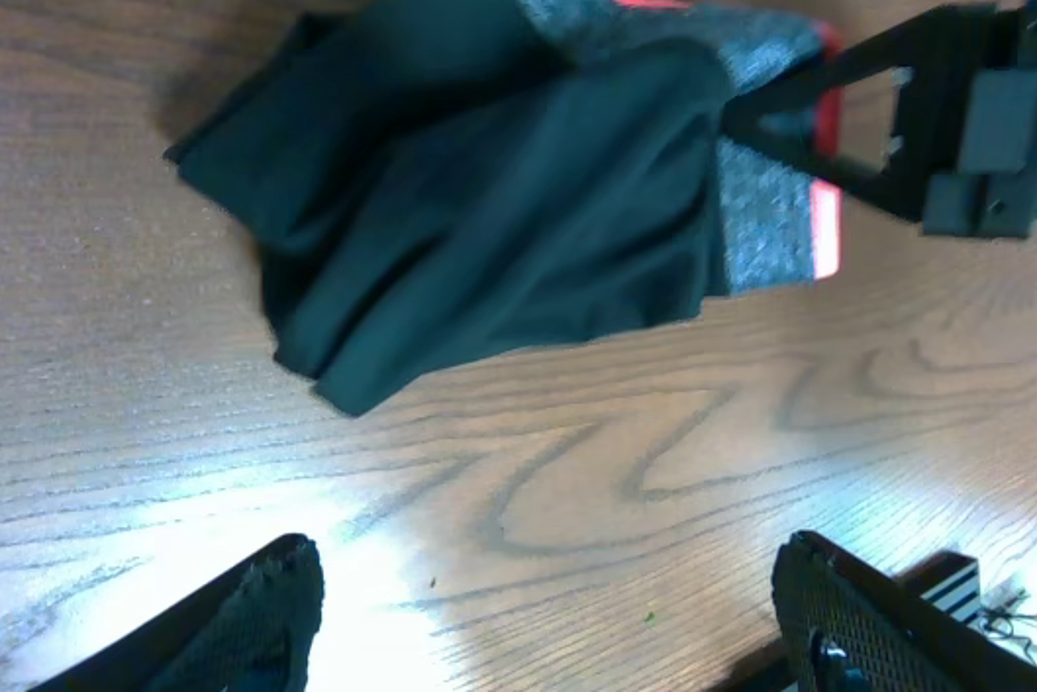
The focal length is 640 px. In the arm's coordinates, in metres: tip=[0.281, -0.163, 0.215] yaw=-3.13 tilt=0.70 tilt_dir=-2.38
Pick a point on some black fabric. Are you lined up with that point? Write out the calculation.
Black fabric: at (465, 183)
Where the gripper would land if lowered straight down: (284, 411)
Gap right in the picture ≈ 0.049 m
Gap up in the picture ≈ 0.092 m
Picture right, in the arm's axes = (cos(yaw), sin(yaw)) = (cos(-3.13), sin(-3.13)) = (-1.000, -0.012)
Picture up, in the arm's axes = (-sin(yaw), cos(yaw)) = (0.012, -1.000)
Move = gap right × picture right + gap up × picture up = 0.049 × (-1.000, -0.012) + 0.092 × (0.012, -1.000) = (-0.048, -0.093) m
Target = tip + move = (0.281, -0.163) + (-0.048, -0.093) = (0.233, -0.256) m
Length of the move = √((-0.048)² + (-0.093)²) = 0.105 m
Lined up (within 0.02 m)? 0.105 ≥ 0.02, so no
